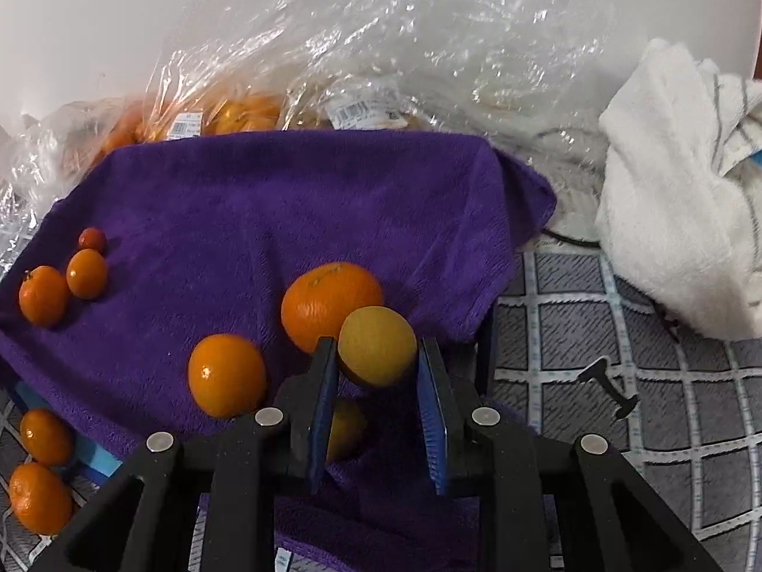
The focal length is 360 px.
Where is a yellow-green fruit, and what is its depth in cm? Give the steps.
Position in the image: (377, 345)
Edge pixels: (337, 346), (417, 346)
Size in the image = 417 - 337 = 80 px
Actual size ≈ 2.4 cm
Depth = focal length × actual size / size in the image = 360 × 2.4 / 80 = 10.8 cm
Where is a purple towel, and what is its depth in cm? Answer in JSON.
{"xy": [211, 226], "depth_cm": 21.6}
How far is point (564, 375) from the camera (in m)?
0.13
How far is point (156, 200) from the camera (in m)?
0.24
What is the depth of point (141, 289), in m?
0.18
